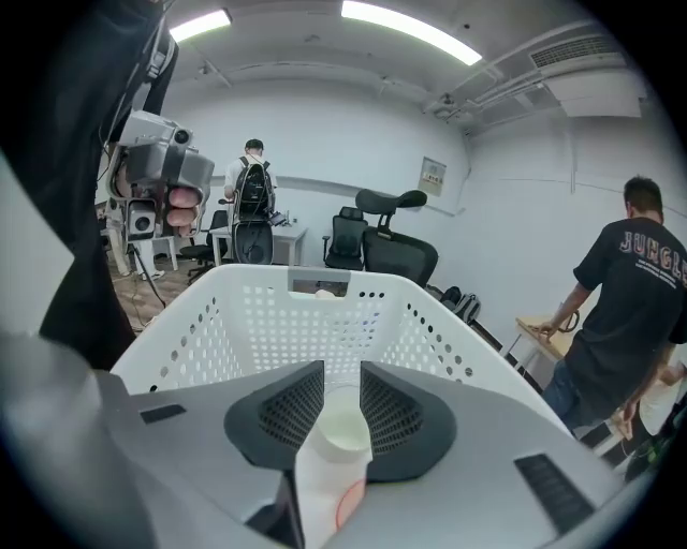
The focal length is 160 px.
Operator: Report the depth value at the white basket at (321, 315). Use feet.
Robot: 0.7 ft
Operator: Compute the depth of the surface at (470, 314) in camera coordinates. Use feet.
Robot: 6.4 ft
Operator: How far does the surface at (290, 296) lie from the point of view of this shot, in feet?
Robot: 0.7 ft
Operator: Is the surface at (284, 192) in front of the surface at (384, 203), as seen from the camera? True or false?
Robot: false
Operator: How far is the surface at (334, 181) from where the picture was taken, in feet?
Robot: 7.2 ft
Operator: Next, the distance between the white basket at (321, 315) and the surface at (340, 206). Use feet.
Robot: 8.2 ft
